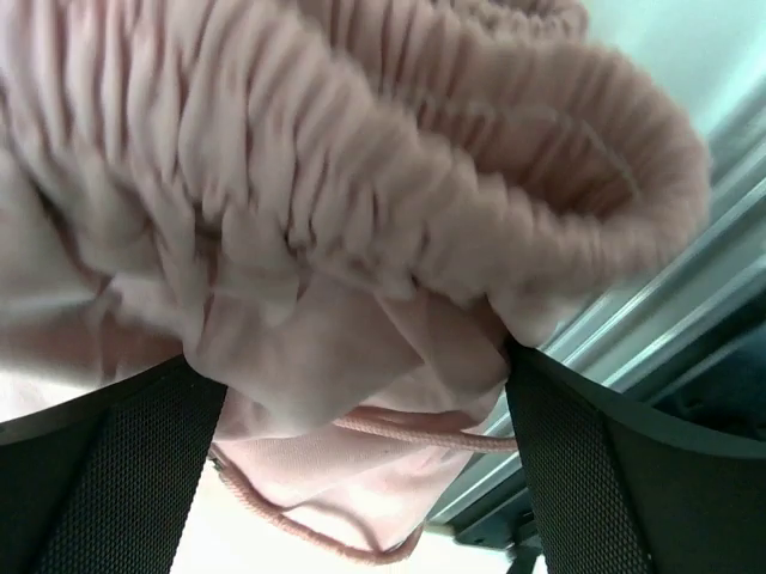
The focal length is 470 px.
Prompt: Does the left half of the photo contain less or more of the metal rail at x=670, y=323 than the right half?
Response: less

Prompt: For which would a laser rangefinder at the camera measure a shorter light flight time: the elastic waistband at x=359, y=179 or the drawstring at x=407, y=431?
Response: the elastic waistband

Prompt: If you slide a card upward over the picture from the bottom, which of the elastic waistband at x=359, y=179 or the metal rail at x=670, y=323 disappears sooner?
Response: the metal rail

Prompt: To make 'the elastic waistband at x=359, y=179 is ___ the camera than the metal rail at x=670, y=323' true, which would you put in the blank, closer to or farther from?
Response: closer to

Prompt: Which of the metal rail at x=670, y=323 or the elastic waistband at x=359, y=179 would come nearer the other if slid rightward in the camera's view?
Response: the elastic waistband

